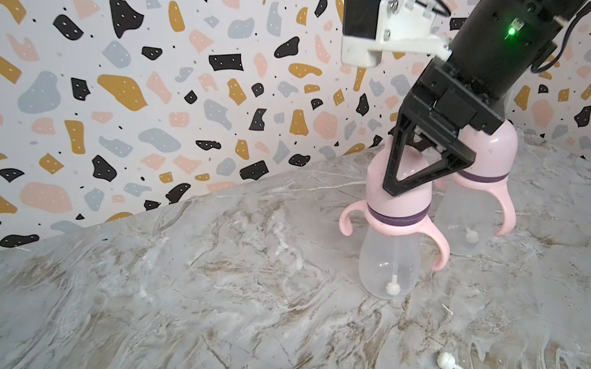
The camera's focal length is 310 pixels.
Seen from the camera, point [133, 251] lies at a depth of 51 centimeters.
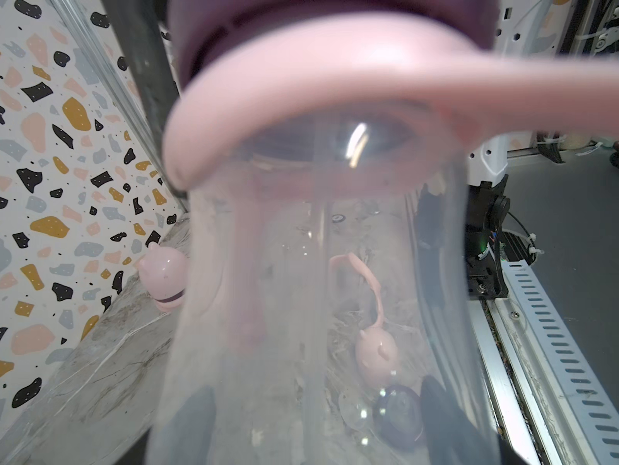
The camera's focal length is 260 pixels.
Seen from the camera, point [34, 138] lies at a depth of 53 centimeters.
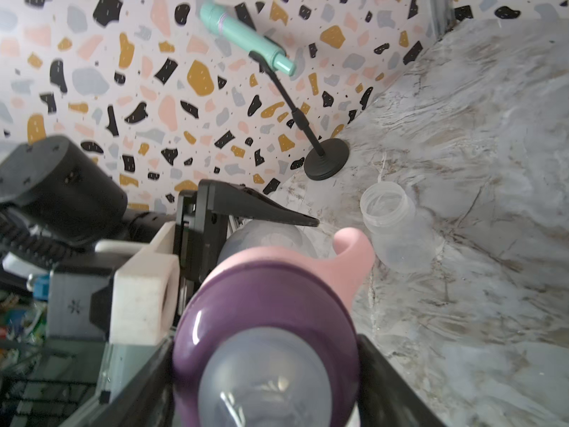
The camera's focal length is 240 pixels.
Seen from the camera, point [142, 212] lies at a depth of 21 centimeters.
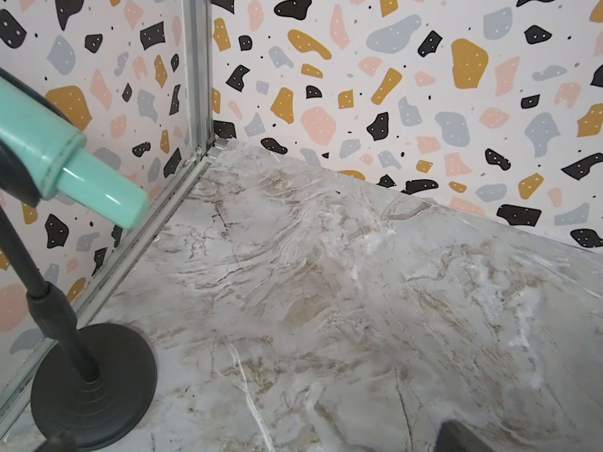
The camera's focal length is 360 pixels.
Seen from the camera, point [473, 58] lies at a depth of 49 centimeters.
